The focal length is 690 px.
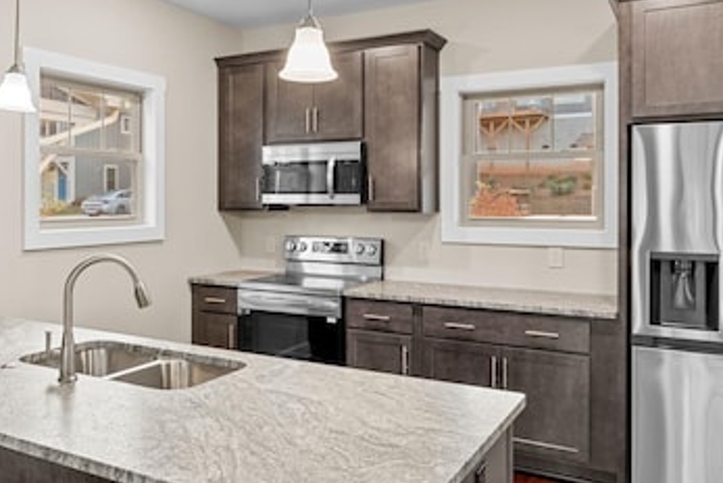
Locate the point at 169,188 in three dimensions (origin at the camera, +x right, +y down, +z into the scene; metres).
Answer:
(-1.23, -0.34, 4.28)

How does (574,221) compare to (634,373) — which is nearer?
(634,373)

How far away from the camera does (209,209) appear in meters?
4.67

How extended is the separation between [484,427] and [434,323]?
2090mm

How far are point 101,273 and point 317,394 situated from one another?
2329mm

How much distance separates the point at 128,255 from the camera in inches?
156

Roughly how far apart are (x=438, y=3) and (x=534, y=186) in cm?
128

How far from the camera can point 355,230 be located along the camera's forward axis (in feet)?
15.1

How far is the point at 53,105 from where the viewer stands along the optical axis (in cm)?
358

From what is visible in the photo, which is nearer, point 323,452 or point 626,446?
point 323,452

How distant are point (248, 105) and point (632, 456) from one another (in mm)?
2999

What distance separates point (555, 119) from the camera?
13.5 feet

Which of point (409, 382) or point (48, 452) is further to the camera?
point (409, 382)

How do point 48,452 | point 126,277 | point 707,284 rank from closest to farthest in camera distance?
point 48,452 < point 707,284 < point 126,277

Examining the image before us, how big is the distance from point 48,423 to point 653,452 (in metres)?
2.58

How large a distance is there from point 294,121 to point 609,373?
2.33 metres

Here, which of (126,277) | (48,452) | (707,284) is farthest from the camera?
(126,277)

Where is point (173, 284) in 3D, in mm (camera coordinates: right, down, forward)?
(-1215, 272, 4349)

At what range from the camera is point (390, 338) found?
3.87 metres

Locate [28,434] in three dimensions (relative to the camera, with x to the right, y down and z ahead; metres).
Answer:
(-0.77, 0.44, 1.54)

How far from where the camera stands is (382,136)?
164 inches

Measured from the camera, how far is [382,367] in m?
3.89

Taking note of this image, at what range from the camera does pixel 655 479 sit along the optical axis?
3180 millimetres
